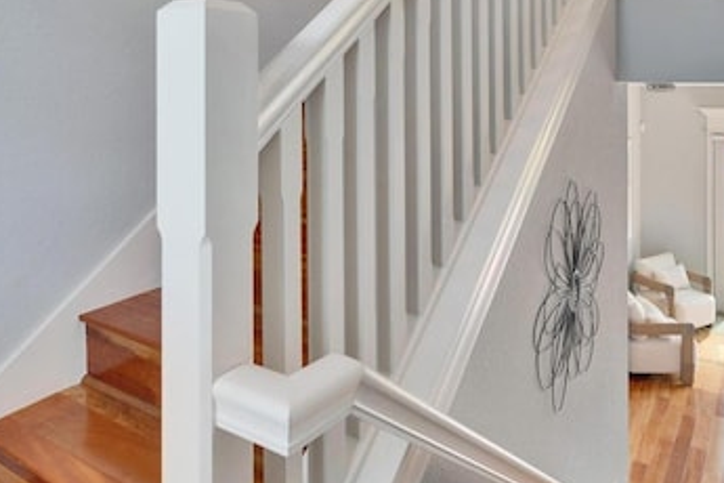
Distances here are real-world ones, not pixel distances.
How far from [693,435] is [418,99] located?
484cm

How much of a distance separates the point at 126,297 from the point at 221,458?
126 cm

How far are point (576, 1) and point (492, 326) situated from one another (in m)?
1.07

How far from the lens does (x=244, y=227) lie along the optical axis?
2.50ft

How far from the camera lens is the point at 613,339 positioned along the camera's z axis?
233 centimetres

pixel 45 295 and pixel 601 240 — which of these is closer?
pixel 45 295

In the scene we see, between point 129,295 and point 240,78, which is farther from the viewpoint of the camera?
point 129,295

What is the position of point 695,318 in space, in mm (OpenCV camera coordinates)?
(3539, 814, 6796)

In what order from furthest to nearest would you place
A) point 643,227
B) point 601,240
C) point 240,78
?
point 643,227 → point 601,240 → point 240,78

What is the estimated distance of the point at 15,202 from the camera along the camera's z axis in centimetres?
168

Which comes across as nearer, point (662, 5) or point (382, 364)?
point (382, 364)

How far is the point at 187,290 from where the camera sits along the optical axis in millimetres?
747

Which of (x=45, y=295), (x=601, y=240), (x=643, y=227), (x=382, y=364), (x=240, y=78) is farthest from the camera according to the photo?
(x=643, y=227)

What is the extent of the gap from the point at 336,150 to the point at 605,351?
1630 millimetres

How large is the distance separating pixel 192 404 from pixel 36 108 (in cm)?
122

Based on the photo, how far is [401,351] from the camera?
1.14 metres

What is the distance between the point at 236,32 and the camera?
2.39 feet

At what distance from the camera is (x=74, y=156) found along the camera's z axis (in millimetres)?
1789

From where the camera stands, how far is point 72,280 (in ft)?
5.94

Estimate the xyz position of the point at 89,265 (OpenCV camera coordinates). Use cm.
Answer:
(-70, 6, 185)

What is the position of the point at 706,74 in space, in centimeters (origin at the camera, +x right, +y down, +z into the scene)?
(108, -52, 200)

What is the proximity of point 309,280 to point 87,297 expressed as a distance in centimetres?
108

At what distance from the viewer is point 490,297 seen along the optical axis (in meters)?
1.28
